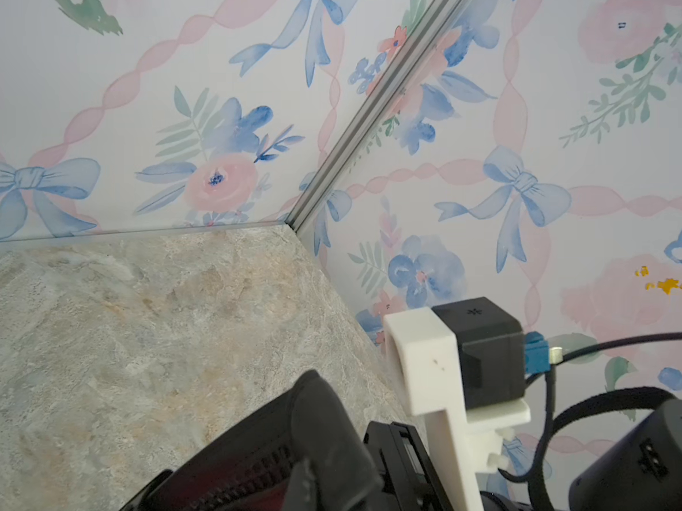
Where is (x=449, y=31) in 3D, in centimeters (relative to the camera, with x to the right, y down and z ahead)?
(18.5, -36.1, 67.7)

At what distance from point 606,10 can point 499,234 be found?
327 millimetres

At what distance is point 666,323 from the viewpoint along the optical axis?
562mm

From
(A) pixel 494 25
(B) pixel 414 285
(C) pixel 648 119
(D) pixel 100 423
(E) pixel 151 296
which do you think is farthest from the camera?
(B) pixel 414 285

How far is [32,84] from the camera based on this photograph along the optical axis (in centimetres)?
36.0

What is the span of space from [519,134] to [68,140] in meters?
0.632

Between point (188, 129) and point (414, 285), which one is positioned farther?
point (414, 285)

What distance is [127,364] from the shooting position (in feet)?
1.428

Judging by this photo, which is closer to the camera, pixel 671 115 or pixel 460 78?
pixel 671 115

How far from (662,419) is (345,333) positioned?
0.585 meters

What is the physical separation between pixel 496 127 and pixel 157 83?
1.695ft

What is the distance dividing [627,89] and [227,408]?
67.6cm

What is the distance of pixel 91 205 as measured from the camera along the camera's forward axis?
50.4 cm

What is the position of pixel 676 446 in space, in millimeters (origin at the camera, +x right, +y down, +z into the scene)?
(117, 62, 138)

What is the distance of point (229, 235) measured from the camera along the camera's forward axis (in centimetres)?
69.3

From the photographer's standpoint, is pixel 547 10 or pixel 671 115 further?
pixel 547 10

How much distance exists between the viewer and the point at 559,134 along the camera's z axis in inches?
23.91

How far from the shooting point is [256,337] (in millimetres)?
580

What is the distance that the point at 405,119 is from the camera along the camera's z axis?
29.08 inches

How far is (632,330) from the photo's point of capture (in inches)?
23.00

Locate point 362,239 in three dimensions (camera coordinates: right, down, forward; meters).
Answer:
(0.043, -0.030, 0.823)

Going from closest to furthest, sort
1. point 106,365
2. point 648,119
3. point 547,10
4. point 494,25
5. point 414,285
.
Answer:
point 106,365, point 648,119, point 547,10, point 494,25, point 414,285

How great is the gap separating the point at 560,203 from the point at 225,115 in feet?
1.719
